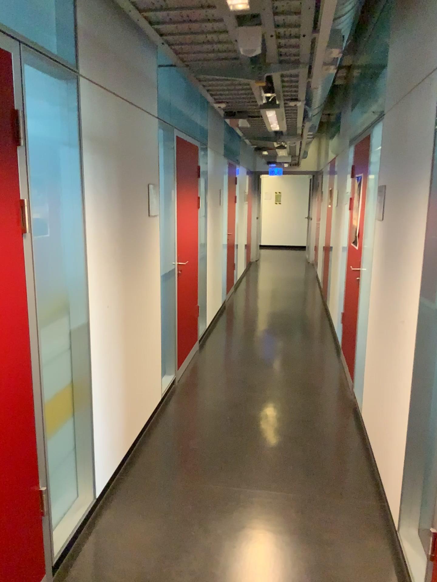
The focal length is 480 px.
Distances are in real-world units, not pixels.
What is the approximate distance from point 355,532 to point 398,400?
0.73 metres

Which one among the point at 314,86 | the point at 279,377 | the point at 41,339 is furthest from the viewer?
the point at 279,377

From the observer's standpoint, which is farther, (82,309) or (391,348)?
(391,348)

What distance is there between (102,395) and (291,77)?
6.85 ft

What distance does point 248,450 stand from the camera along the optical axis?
314 centimetres

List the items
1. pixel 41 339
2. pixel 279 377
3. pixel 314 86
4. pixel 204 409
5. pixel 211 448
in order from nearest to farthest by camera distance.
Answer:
pixel 41 339
pixel 314 86
pixel 211 448
pixel 204 409
pixel 279 377

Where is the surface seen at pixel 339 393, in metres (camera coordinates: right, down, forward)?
(1.02, 0.92, 4.06)

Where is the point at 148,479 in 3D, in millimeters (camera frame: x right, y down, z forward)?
(-405, 1136, 2809)

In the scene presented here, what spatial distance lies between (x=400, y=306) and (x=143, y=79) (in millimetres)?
1977

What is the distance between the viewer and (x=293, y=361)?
4.78 metres

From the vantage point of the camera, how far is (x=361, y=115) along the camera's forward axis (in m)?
3.74

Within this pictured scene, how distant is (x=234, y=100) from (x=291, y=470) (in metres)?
2.52

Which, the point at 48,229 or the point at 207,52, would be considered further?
the point at 207,52

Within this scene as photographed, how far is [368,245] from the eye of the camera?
11.4ft

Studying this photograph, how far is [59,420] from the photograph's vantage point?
87.5 inches

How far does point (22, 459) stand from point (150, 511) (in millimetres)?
1014

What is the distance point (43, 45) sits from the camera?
2.12 metres

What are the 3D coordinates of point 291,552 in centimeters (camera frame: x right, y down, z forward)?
(34, 125, 225)

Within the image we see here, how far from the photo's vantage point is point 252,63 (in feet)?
8.27

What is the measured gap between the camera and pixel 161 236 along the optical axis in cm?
382

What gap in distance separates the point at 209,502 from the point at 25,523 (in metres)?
1.08

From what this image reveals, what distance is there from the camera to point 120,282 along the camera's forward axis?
2.75m

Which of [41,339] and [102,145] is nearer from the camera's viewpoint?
[41,339]
